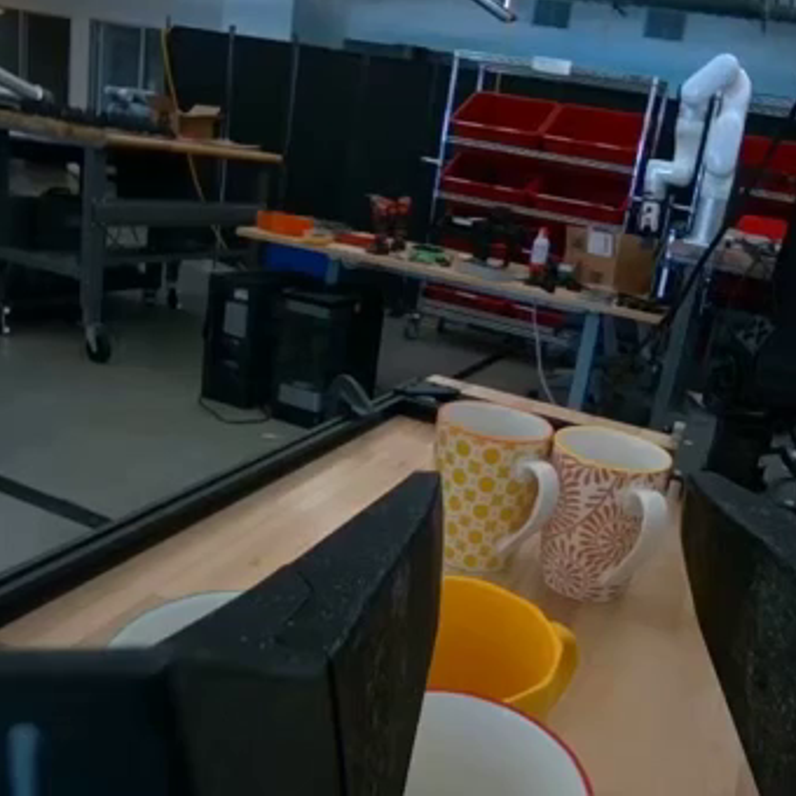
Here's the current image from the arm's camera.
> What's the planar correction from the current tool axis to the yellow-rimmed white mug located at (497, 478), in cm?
left: 1.8cm; down: 18.8cm
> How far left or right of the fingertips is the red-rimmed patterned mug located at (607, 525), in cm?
right: 5.7cm
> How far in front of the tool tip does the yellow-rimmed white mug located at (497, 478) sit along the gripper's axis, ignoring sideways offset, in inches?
around 14.8in
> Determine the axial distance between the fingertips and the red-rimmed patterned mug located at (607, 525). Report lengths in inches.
around 14.1in
